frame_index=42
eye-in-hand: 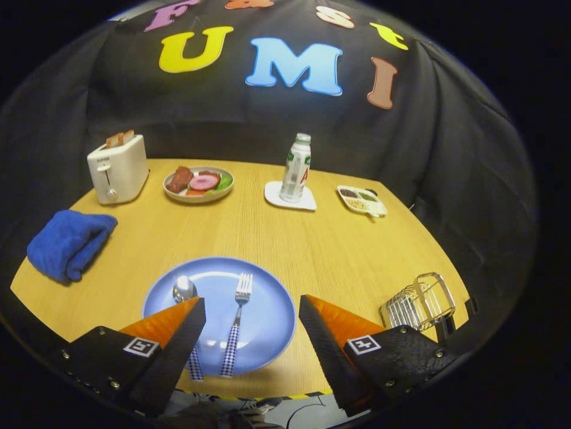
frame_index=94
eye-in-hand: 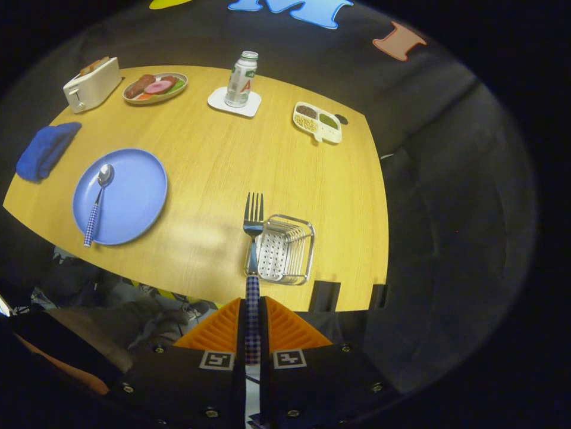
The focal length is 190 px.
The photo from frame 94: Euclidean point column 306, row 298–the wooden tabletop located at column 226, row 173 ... 32 cm
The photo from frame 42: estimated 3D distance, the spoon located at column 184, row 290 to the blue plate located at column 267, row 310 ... 12 cm
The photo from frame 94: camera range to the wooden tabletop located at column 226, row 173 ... 36 cm
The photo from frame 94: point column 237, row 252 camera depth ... 33 cm
